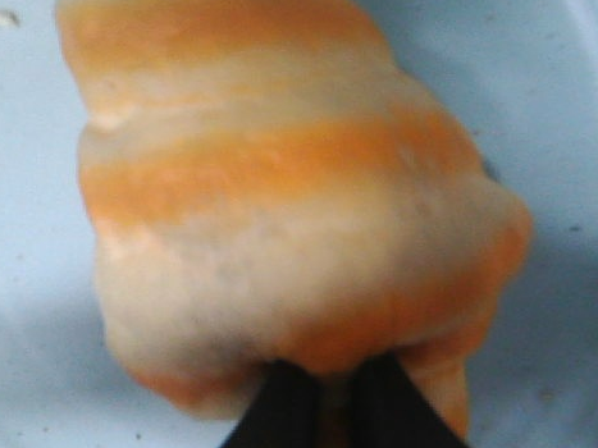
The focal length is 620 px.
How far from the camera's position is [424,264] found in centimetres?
10.9

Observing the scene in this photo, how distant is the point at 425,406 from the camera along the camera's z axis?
0.284 ft

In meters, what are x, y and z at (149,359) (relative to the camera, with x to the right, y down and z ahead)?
(-0.024, 0.022, 0.104)

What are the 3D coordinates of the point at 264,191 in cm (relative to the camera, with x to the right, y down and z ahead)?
(-0.6, -0.6, 10.7)

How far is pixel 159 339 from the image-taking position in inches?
4.06

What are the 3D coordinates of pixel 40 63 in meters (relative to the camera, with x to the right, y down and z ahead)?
(-0.055, -0.034, 0.137)

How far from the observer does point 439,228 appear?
0.115 metres

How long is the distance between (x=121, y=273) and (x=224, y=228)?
1.8 cm

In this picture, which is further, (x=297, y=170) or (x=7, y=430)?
(x=7, y=430)

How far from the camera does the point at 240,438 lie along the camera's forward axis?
81 mm

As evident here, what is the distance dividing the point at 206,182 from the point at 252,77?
0.068ft

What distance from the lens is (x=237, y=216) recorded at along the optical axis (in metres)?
0.106

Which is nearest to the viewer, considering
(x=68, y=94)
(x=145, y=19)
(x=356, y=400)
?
(x=356, y=400)

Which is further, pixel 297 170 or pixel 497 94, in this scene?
pixel 497 94

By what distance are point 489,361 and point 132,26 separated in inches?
4.29

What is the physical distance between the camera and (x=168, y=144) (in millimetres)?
109

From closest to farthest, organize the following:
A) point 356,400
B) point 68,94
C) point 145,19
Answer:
point 356,400 < point 145,19 < point 68,94

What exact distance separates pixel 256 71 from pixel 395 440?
0.220 ft

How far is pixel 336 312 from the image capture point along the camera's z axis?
0.340 feet

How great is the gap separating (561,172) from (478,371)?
0.172ft

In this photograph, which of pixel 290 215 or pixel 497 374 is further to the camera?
pixel 497 374

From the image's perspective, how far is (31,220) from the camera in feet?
0.462

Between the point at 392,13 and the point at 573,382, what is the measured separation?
0.098 m
